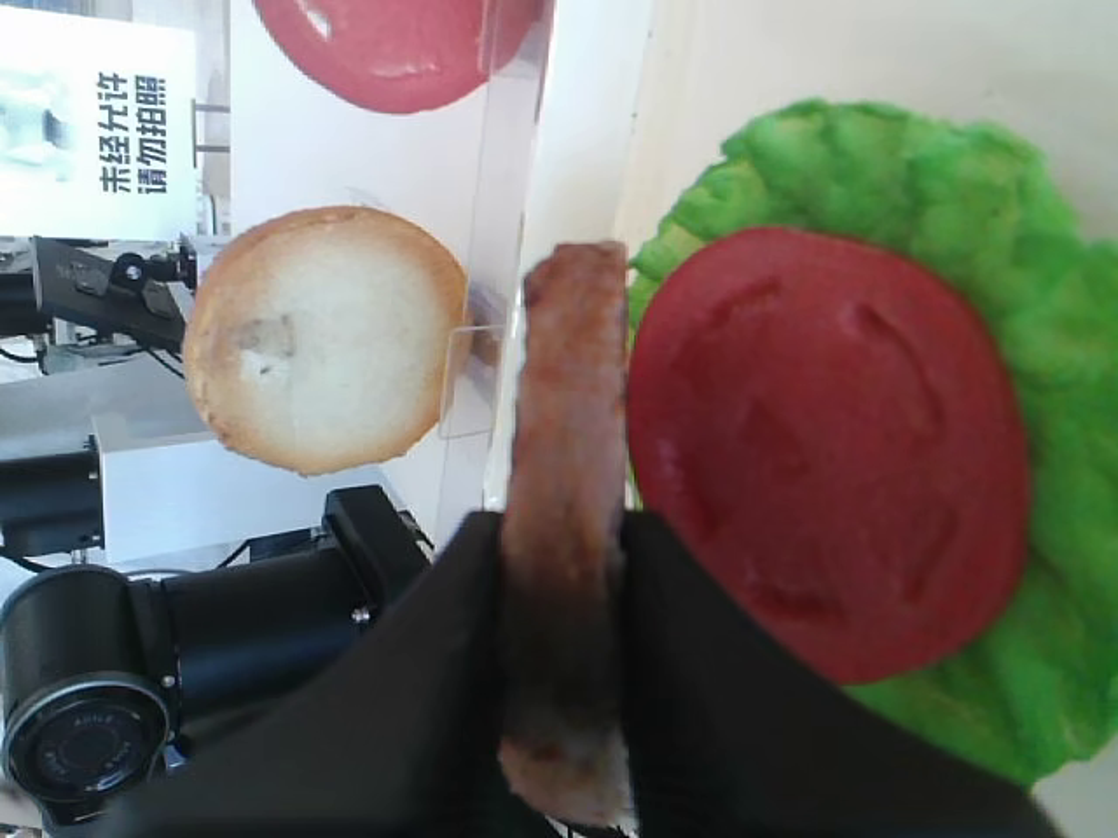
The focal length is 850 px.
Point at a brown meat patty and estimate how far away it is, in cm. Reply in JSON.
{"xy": [568, 402], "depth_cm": 10.0}
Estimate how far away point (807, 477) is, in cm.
15.0
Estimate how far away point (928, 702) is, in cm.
14.3
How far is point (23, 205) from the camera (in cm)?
260.6
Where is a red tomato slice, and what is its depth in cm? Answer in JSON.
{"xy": [830, 454], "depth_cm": 14.6}
